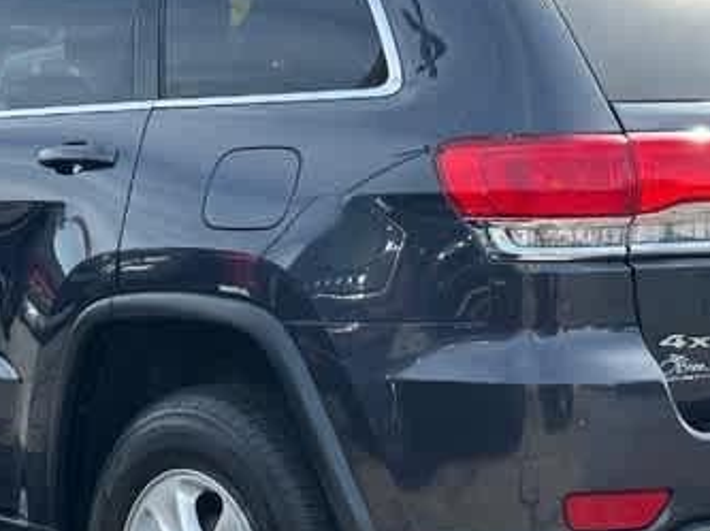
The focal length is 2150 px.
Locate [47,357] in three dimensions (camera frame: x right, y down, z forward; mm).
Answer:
(-648, 194, 4529)

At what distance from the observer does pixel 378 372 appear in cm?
380

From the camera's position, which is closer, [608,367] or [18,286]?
[608,367]

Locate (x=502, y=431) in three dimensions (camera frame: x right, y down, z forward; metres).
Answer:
(0.25, 0.28, 3.66)

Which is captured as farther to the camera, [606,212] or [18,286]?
[18,286]

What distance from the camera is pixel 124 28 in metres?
4.67

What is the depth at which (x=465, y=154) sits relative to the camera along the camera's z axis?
3755mm

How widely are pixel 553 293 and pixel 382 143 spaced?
460 mm

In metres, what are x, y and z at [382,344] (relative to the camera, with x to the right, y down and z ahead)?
(0.05, 0.14, 3.80)

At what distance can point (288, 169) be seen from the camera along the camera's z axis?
4035 mm

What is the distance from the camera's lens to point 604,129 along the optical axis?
3708mm

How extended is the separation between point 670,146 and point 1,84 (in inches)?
72.1

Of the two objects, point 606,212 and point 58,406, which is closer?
point 606,212

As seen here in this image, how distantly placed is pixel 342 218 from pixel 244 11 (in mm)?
697

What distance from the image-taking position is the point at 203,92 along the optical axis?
4.40 metres

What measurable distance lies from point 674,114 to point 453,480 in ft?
2.46

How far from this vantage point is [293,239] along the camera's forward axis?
3.96 m

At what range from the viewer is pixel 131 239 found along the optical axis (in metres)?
4.30

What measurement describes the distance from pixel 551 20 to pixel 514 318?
564 mm

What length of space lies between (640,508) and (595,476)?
107 mm

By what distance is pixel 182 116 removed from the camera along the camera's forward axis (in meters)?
4.35
